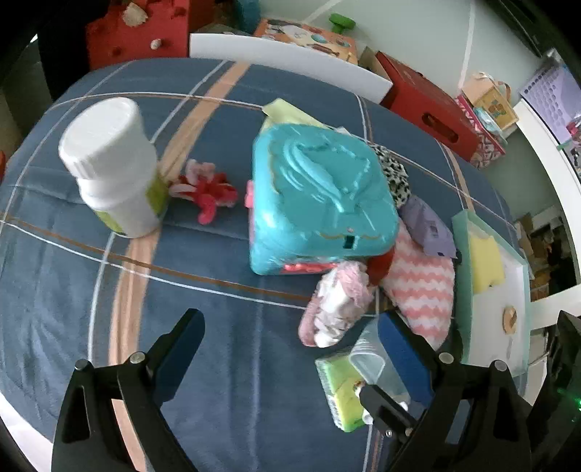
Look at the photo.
hey which is further back, the surface at (385, 89) or the surface at (147, 302)
Answer:
the surface at (385, 89)
At what distance from the camera does the surface at (405, 178) appear (mm)?
Answer:
192 mm
Tell me how far it is between the surface at (405, 178) and the surface at (332, 197). (in mm)
Answer:
139 mm
